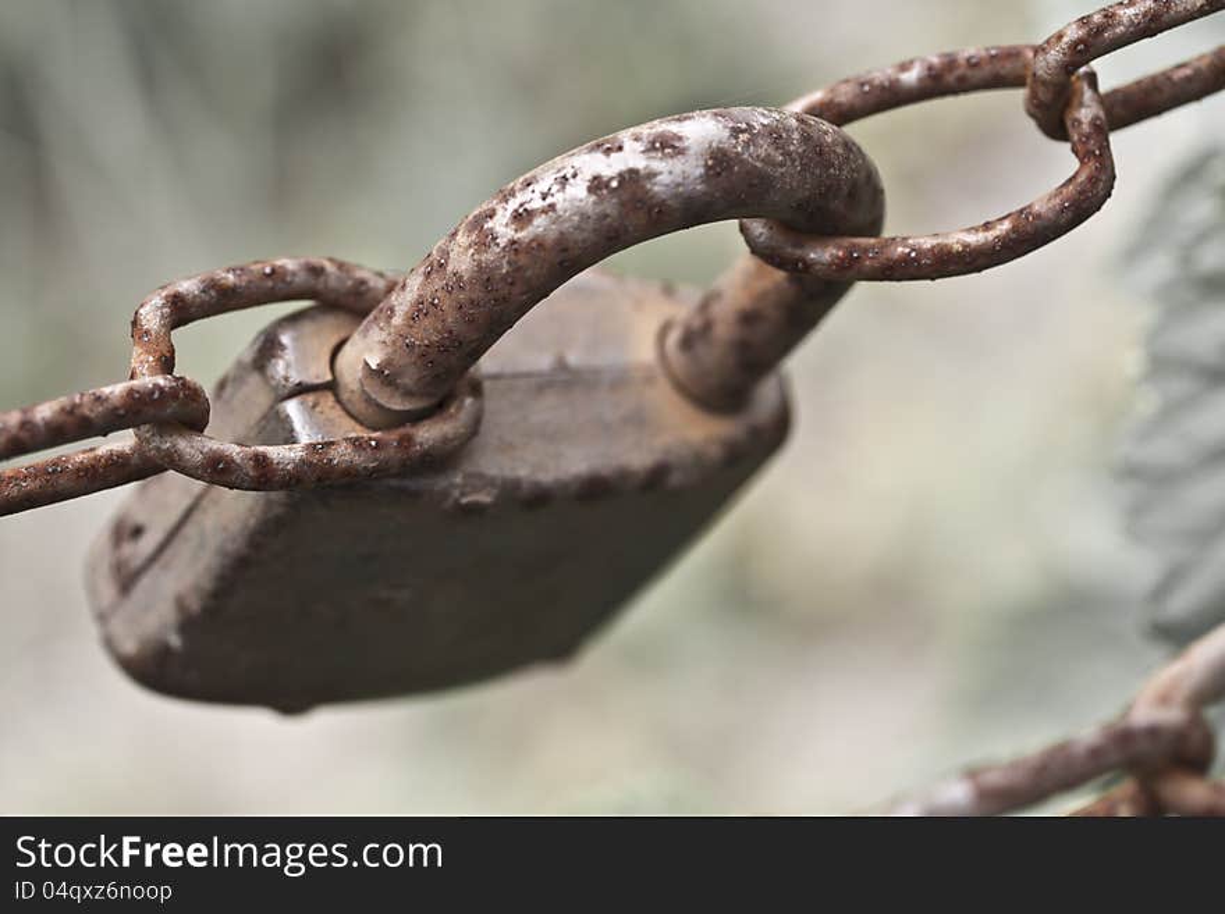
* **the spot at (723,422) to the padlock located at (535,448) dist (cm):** 1.8
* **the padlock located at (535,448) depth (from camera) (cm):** 15.4
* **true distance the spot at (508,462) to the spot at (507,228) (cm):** 2.5
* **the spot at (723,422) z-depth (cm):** 16.7
